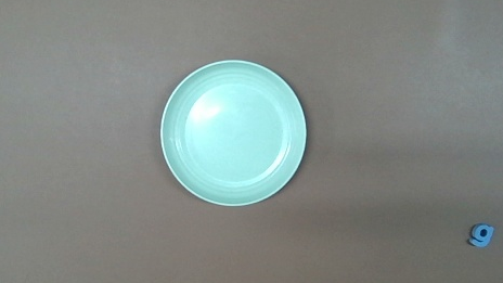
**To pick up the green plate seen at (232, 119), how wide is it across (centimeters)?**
My estimate is 19.7 cm.

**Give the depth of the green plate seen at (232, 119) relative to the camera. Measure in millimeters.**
About 593 mm.

